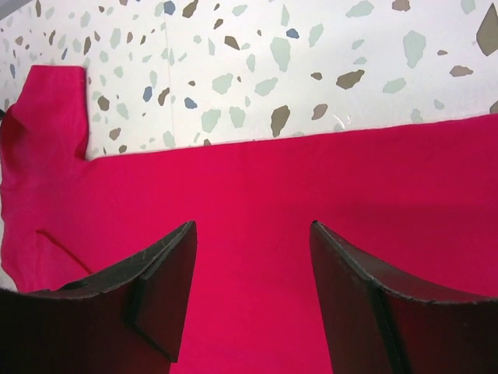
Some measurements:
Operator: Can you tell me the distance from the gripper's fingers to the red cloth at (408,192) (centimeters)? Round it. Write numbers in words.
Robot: Eleven centimetres
